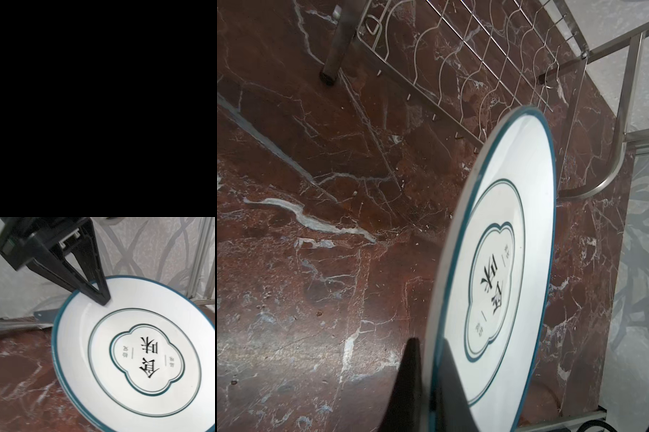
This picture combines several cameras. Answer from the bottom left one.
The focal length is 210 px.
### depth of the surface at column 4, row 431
34.0 cm

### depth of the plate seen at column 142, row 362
23.0 cm

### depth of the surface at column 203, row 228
74.8 cm

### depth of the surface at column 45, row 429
33.9 cm

